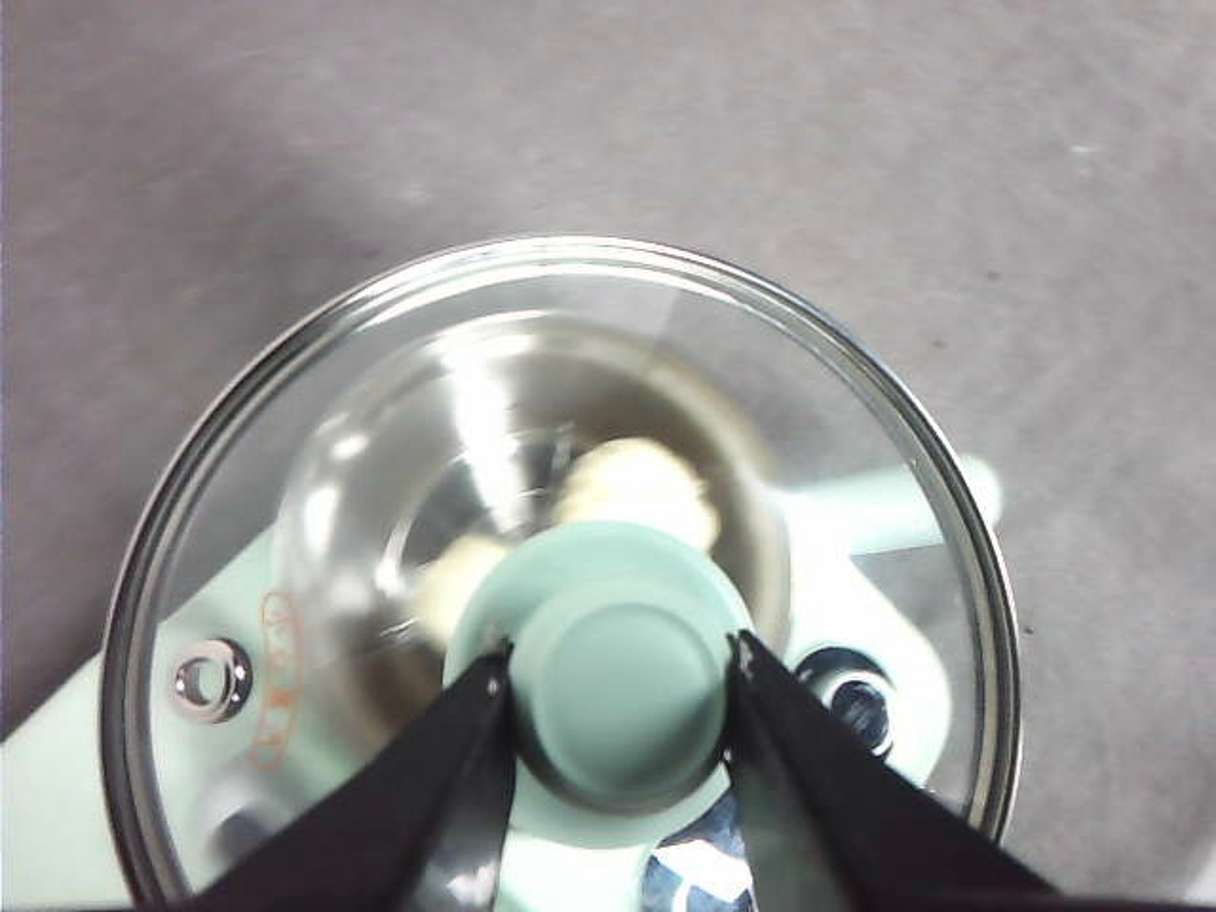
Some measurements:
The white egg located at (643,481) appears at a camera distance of 190 millimeters.
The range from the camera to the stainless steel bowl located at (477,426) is 184 millimeters.
